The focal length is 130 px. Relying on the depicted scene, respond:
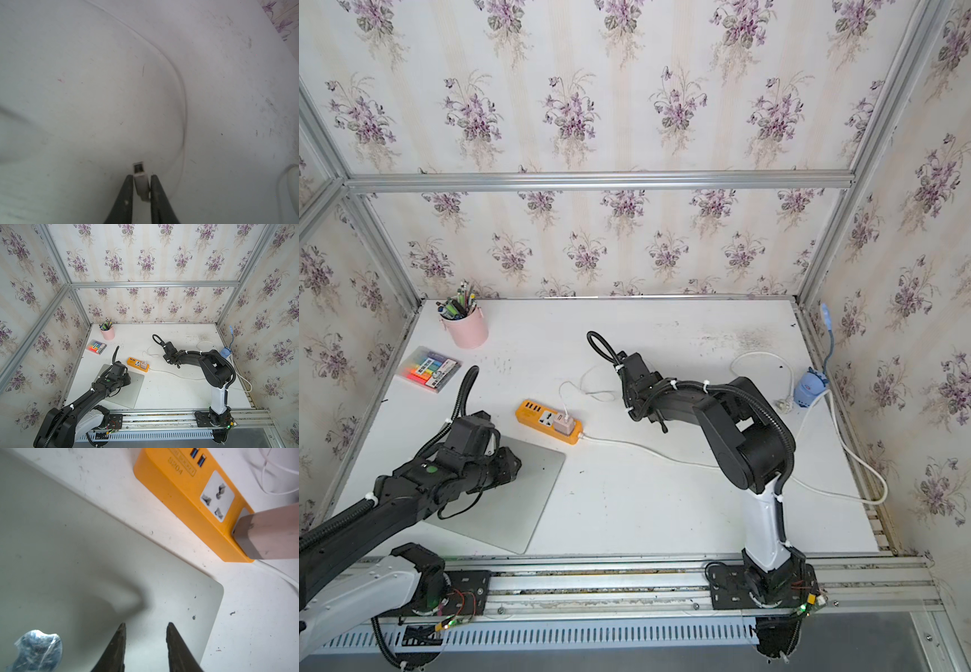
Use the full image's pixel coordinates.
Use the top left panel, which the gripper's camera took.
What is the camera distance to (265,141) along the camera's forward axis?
225 mm

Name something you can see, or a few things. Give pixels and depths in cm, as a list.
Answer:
- small white connector (140, 170): 10.0 cm

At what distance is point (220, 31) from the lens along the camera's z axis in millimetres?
207

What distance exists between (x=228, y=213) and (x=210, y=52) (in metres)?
0.190

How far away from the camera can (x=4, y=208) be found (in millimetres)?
63

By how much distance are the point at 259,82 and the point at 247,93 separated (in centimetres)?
5.4

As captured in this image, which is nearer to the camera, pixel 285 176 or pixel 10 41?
pixel 10 41

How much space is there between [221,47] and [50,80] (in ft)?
0.742

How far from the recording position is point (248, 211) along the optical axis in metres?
0.178

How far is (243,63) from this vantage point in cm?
23.0

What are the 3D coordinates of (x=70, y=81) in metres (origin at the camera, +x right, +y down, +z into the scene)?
(-0.058, -0.020, 0.086)

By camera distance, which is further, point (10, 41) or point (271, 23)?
point (271, 23)

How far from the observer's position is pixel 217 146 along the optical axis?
16.2cm

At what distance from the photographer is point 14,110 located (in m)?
0.069

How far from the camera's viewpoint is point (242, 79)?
0.218 m

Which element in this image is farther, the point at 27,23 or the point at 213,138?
the point at 213,138

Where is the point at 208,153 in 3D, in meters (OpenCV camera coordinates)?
(0.067, 0.045, 0.153)

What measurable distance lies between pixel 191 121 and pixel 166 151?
44mm
